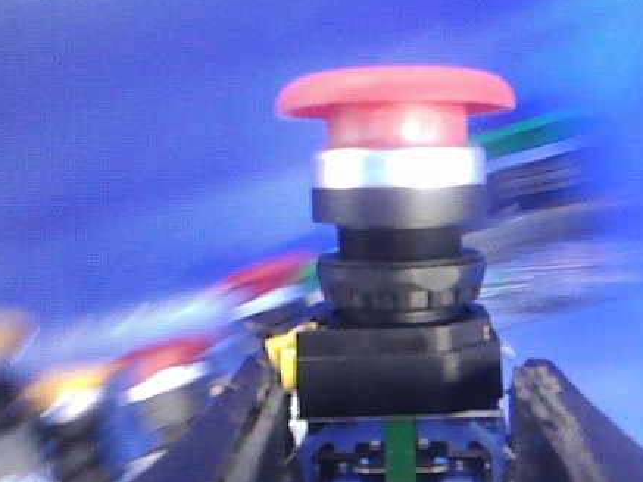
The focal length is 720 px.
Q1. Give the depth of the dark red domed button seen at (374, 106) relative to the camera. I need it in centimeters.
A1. 10.8

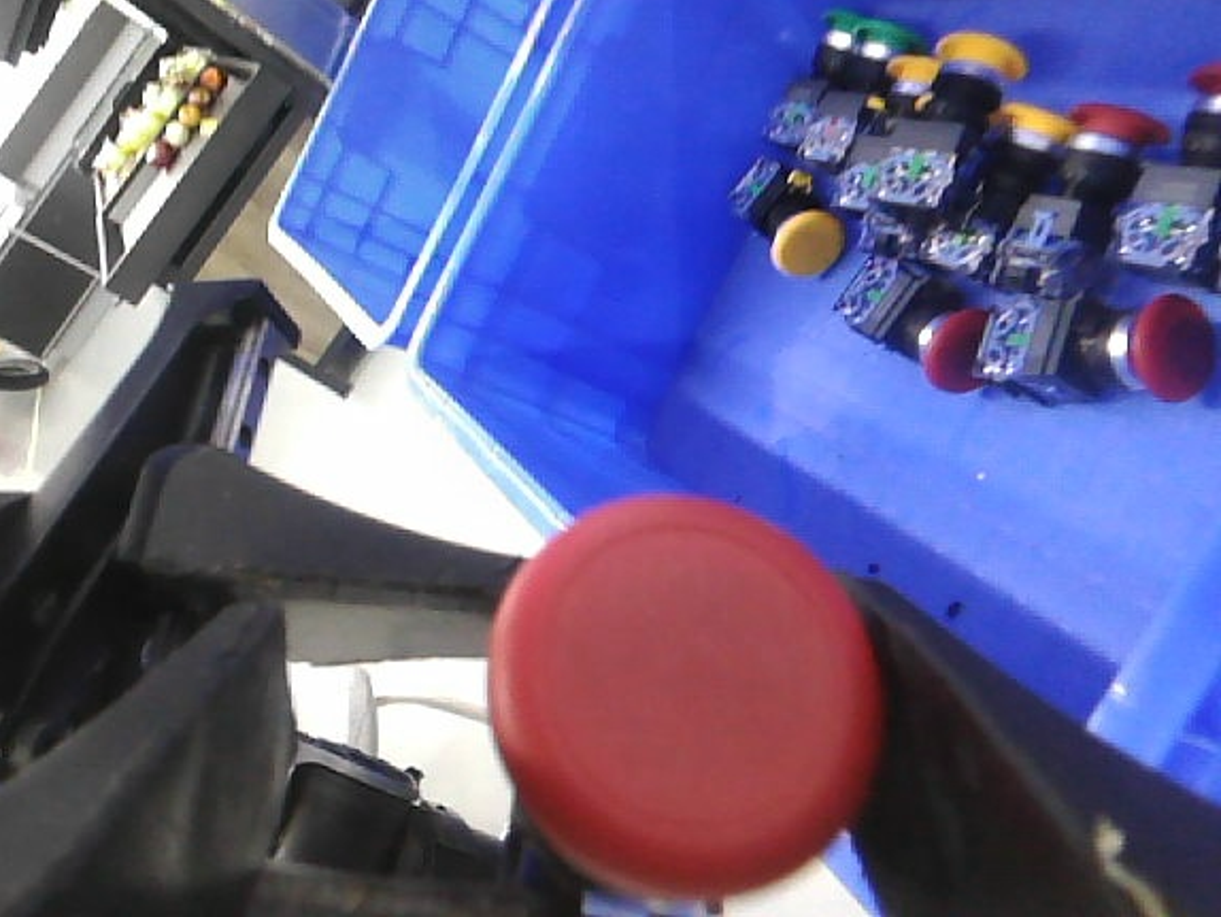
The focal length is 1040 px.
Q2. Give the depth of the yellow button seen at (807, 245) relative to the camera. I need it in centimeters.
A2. 54.1

